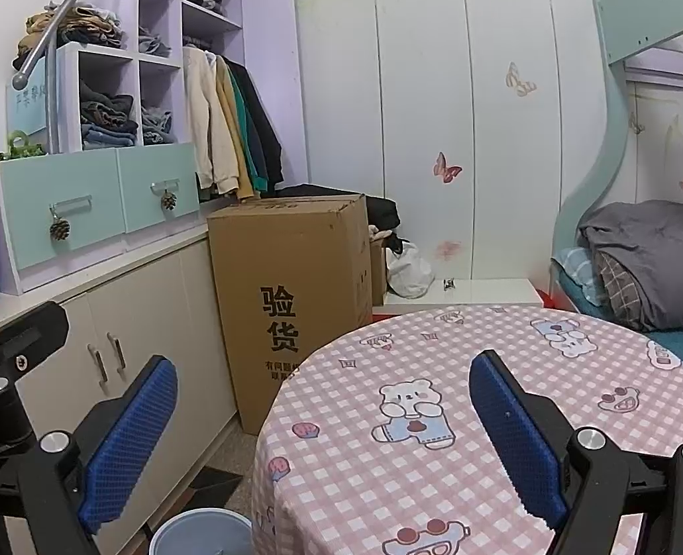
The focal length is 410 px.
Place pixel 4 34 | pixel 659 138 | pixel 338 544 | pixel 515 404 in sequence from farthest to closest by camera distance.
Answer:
pixel 659 138 → pixel 4 34 → pixel 338 544 → pixel 515 404

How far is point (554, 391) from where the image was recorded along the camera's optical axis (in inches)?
17.18

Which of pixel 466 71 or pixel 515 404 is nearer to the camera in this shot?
pixel 515 404

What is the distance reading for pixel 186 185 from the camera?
1243 mm

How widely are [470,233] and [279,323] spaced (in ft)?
3.134

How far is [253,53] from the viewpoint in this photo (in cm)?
159.0

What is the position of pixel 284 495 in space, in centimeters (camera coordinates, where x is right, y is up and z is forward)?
(-4.9, -19.7, 32.8)

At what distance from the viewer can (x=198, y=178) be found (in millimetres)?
1300

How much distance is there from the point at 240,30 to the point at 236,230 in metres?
1.054

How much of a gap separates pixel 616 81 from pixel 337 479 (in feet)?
6.075

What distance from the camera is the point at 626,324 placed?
1.046m

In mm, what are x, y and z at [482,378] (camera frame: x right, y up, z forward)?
(40, -29, 108)

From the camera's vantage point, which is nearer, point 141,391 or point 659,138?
point 141,391

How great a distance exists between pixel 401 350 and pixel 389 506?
293mm

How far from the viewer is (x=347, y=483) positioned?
34.0cm

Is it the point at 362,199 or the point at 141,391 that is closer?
the point at 141,391

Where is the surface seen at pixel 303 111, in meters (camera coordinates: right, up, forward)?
(-0.166, 0.727, 1.687)

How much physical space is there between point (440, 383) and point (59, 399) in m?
0.744

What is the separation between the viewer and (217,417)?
1.314 metres

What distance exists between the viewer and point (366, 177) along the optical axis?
5.752 feet

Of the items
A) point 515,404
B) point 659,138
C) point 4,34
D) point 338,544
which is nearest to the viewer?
point 515,404

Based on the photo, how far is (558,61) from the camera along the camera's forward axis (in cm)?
139.6

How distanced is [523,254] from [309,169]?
3.400 ft
